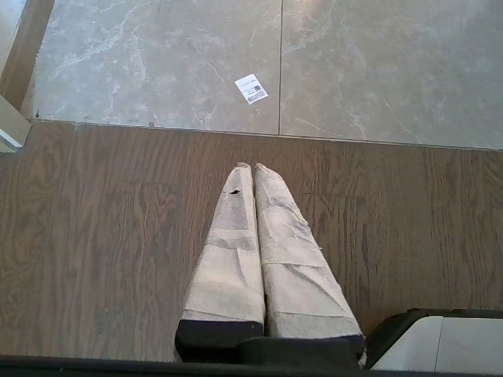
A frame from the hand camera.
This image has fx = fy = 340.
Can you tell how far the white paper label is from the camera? approx. 806 millimeters
